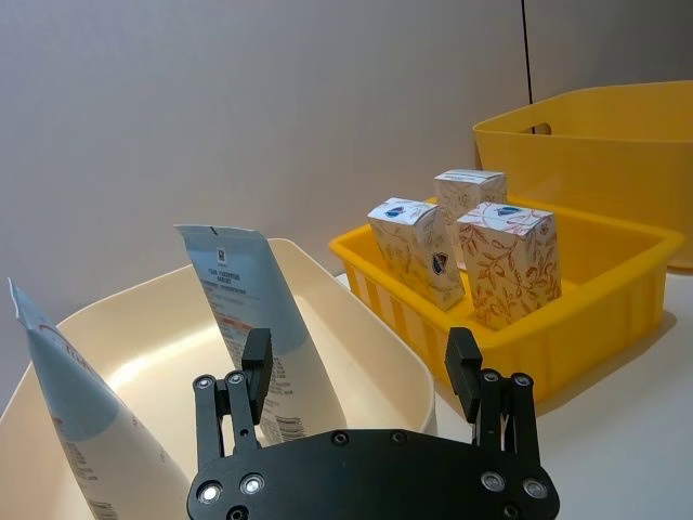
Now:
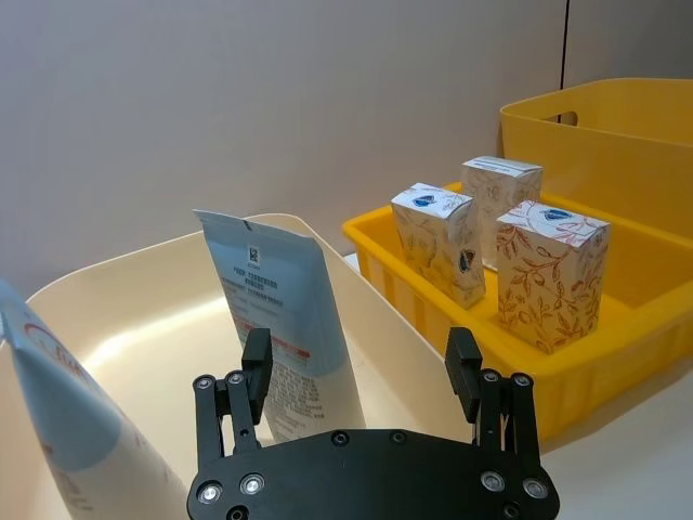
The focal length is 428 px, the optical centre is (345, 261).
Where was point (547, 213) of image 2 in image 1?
[500, 211]
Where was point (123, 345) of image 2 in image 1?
[138, 369]
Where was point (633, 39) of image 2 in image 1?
[595, 53]
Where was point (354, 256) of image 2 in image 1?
[344, 274]
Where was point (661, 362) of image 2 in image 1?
[622, 338]
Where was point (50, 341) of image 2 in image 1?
[60, 340]
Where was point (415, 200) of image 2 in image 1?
[387, 213]
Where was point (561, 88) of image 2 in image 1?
[531, 103]
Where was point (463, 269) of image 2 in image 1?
[438, 271]
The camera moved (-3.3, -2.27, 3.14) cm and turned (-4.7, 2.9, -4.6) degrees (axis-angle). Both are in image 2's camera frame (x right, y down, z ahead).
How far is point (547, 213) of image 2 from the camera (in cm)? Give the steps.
Match in image 1: (500, 211)
Lens distortion: small
Corrected for the turn = (500, 211) rotated by (4.7, -2.9, 4.6) degrees = (482, 188)
Shift in x = 482 - 547 = -65 px
Pixels from centre = 482 - 345 = 137 px
Depth = (focal length * move right - pixels from centre * move ahead) / shift = (428 * (-3.3) - 137 * 3.14) / (-65) = (-1412.4 - 430.18) / (-65) = -1842.58 / (-65) = 28.3 cm
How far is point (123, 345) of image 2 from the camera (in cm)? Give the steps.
Match in image 1: (138, 369)
Lens distortion: small
Corrected for the turn = (138, 369) rotated by (4.7, -2.9, 4.6) degrees = (107, 317)
Shift in y = 317 - 345 = -28 px
Pixels from centre = 317 - 261 = 56 px
Depth = (focal length * move down - pixels from centre * move ahead) / shift = (428 * (-2.27) - 56 * 3.14) / (-28) = (-971.56 - 175.84) / (-28) = -1147.4 / (-28) = 41.0 cm
